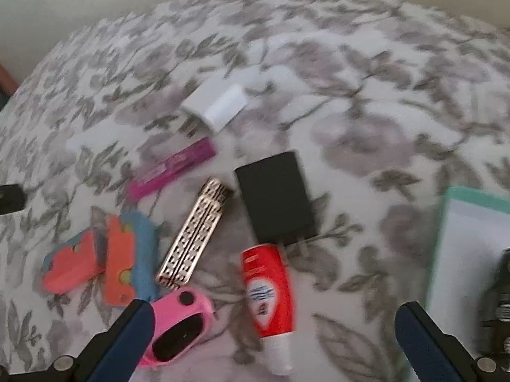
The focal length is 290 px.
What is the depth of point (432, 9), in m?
0.28
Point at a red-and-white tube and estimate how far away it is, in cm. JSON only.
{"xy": [267, 300], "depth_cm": 15.6}
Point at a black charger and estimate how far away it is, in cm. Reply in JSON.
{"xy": [277, 206], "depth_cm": 17.1}
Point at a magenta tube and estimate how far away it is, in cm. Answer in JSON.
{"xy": [173, 168], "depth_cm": 22.1}
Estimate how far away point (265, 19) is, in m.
0.31
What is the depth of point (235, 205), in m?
0.21
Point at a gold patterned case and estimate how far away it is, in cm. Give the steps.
Position in the image: (197, 234)
Edges: (167, 288), (220, 182)
Apparent size = √((220 − 167)² + (288 − 182)²) = 119 px
True size ≈ 8.0 cm
Depth = focal length × true size / apparent size = 290 × 8.0 / 119 = 19.5 cm
